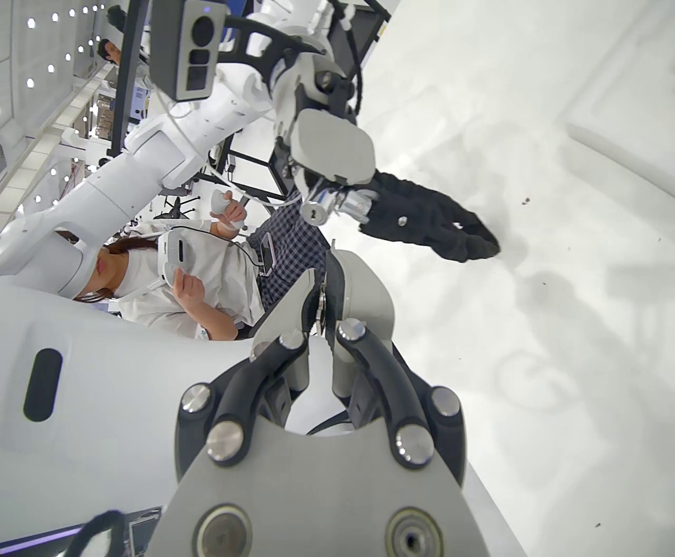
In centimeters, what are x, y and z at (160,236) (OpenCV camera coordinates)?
(-51.5, -10.2, 76.6)

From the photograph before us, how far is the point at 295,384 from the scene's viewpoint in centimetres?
8.4

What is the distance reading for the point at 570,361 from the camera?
0.261m

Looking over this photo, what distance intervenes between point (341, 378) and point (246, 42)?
255mm

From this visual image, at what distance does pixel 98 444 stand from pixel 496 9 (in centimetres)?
75.0

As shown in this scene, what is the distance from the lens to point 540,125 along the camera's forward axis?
0.294 meters

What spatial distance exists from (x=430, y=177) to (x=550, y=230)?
194 mm

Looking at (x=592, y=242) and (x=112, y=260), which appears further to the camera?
(x=112, y=260)

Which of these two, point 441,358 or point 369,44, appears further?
point 369,44

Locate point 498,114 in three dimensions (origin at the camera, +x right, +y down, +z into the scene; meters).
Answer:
(0.243, -0.220, 0.335)

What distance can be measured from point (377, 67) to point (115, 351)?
68.7 centimetres

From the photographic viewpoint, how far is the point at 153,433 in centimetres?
25.8

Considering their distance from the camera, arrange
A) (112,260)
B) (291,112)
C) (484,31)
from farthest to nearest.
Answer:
(112,260) → (484,31) → (291,112)

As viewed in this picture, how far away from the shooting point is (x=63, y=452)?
0.207 metres

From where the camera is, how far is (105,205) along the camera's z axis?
1.235ft

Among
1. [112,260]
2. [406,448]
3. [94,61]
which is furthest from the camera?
[94,61]

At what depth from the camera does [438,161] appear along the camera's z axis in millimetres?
404

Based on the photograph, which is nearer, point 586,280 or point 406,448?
point 406,448

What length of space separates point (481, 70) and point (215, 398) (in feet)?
1.688

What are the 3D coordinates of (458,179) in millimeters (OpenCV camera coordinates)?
(202, -139, 376)

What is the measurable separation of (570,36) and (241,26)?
39.4cm

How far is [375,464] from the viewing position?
53 mm

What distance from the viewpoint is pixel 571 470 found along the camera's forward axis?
24.6cm
